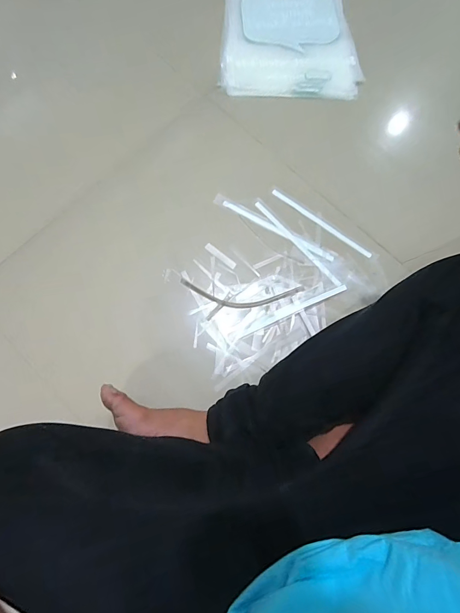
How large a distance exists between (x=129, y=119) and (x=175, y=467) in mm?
644

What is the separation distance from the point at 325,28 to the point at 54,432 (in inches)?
35.03

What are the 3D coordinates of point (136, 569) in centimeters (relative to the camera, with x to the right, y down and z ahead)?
(-10.3, 29.0, 37.3)

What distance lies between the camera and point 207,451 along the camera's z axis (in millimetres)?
464

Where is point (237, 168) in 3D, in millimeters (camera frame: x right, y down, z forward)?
(15, -272, 719)

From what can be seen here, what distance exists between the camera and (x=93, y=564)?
0.36m

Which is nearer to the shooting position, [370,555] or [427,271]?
[370,555]

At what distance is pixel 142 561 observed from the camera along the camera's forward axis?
0.38m

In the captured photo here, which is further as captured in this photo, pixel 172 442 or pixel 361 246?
pixel 361 246

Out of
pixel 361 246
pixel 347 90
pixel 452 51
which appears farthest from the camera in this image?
pixel 452 51

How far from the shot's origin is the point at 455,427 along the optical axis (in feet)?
1.25

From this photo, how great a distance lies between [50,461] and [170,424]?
0.549ft

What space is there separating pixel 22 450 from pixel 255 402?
0.948ft

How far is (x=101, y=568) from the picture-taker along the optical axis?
364mm

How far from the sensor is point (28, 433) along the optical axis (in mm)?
385

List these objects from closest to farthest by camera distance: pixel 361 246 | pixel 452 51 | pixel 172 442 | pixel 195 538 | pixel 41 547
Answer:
pixel 41 547 < pixel 195 538 < pixel 172 442 < pixel 361 246 < pixel 452 51

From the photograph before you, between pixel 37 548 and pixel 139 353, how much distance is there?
308 millimetres

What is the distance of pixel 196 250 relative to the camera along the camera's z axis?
66.2cm

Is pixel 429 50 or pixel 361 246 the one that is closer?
pixel 361 246

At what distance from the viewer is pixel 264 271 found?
2.142 feet

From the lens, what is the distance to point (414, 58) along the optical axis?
1177 mm

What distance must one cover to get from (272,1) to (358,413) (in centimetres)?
83.3

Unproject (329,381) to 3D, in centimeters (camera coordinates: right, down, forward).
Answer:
(12.7, 9.8, 45.1)
